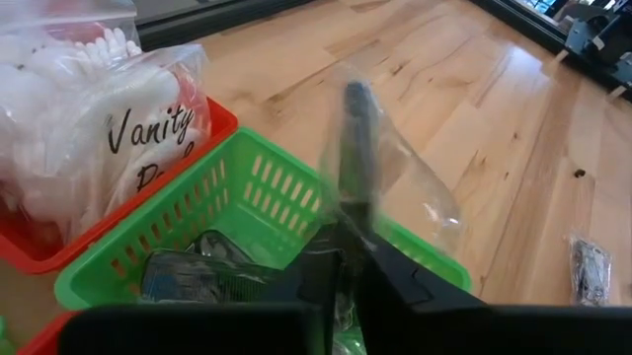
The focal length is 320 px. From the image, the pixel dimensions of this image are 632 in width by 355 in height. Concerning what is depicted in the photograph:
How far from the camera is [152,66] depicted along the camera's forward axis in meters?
0.14

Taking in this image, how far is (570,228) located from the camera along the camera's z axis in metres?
0.31

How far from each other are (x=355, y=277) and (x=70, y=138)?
12.9cm

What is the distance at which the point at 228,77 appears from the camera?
286mm

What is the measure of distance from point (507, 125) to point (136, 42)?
386 mm

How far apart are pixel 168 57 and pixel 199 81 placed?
1.9 cm

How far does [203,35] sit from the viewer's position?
30.6 centimetres

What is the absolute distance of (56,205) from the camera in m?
0.14

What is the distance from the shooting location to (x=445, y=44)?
17.99 inches

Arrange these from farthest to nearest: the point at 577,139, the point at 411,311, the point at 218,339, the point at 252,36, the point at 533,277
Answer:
the point at 577,139 → the point at 252,36 → the point at 533,277 → the point at 411,311 → the point at 218,339

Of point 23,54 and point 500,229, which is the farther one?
point 500,229

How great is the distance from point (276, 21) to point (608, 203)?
423 millimetres

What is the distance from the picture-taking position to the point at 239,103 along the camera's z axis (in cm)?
27.2

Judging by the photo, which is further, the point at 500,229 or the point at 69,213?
the point at 500,229

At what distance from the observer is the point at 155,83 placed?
14.1cm

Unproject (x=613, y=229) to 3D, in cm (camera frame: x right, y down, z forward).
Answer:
(30.4, 5.0, 32.5)

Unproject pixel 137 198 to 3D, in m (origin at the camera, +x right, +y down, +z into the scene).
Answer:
(-0.079, 0.008, 0.139)
